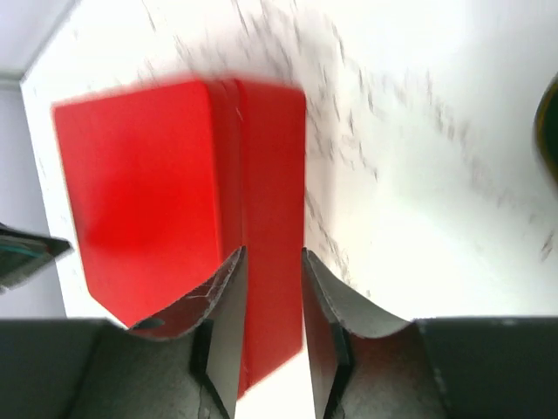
How far from the camera would you say the spot at pixel (117, 168) is, in cm? No need to be exact. Format: JSON
Answer: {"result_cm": 25}
Between the spot at pixel (39, 200) and the spot at pixel (408, 330), which is nearer the lens? Format: JSON
Answer: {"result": "spot at pixel (408, 330)"}
When you look at this photo, can you tell me which of the two, the spot at pixel (42, 334) or the spot at pixel (27, 175), is positioned farther away from the camera that took it? Format: JSON
Answer: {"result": "spot at pixel (27, 175)"}
Farther one, the spot at pixel (288, 352) or the spot at pixel (484, 28)? Format: JSON
Answer: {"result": "spot at pixel (288, 352)"}
How distant is the spot at pixel (27, 175) from the spot at pixel (117, 168), in cm? No need to be exact. Format: JSON
Answer: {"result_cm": 61}
